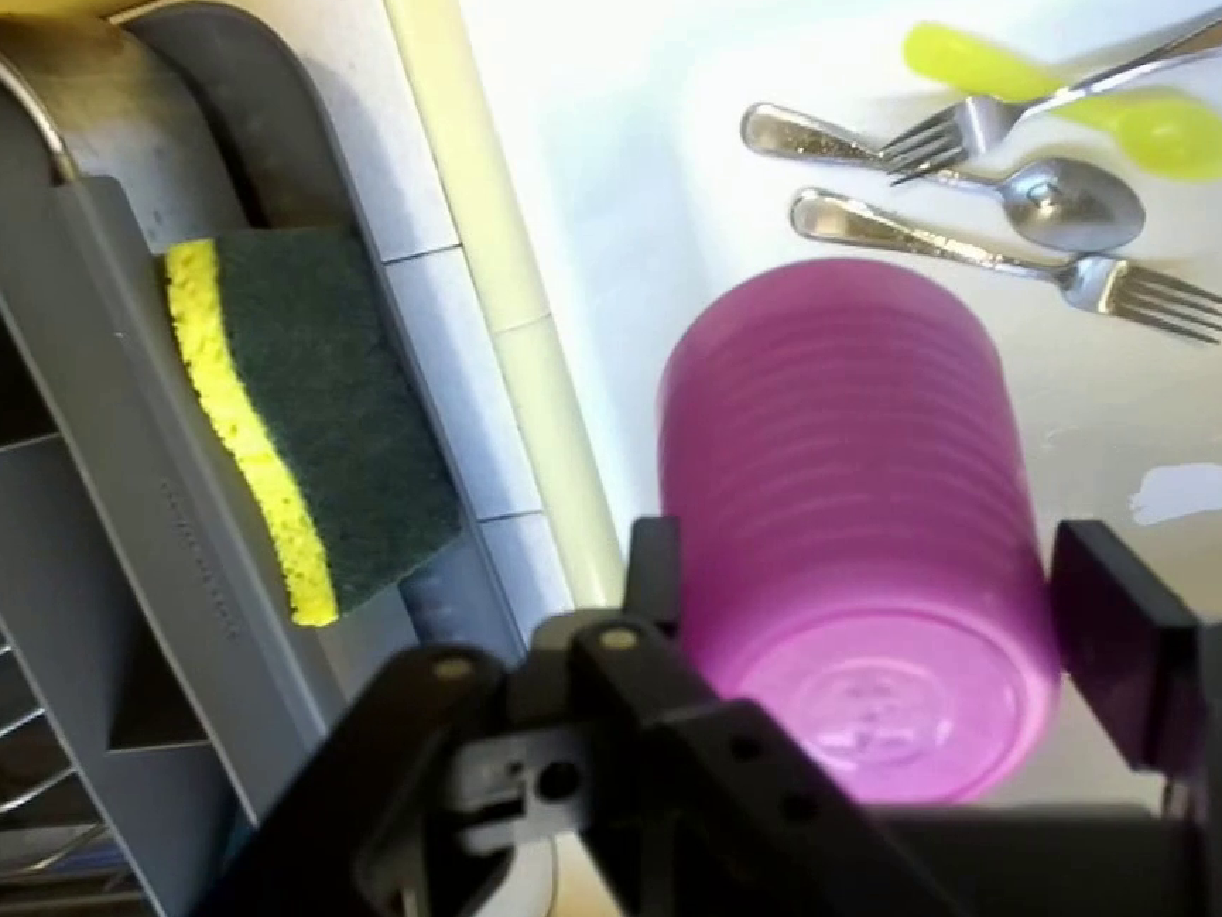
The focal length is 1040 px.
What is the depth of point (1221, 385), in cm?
51.3
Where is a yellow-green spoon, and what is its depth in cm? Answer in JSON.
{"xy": [1176, 136], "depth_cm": 47.6}
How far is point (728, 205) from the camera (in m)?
0.529
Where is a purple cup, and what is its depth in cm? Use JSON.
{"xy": [868, 619], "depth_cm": 14.4}
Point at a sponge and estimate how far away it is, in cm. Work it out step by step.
Position in the image: (297, 376)
Endpoints: (246, 230), (380, 588)
Apparent span = √((380 − 246)² + (588 − 230)²) = 382 px
Actual span ≈ 11.6 cm
Depth = focal length × actual span ÷ apparent span = 1040 × 11.6 ÷ 382 = 31.6 cm
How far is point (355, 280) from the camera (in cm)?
33.7
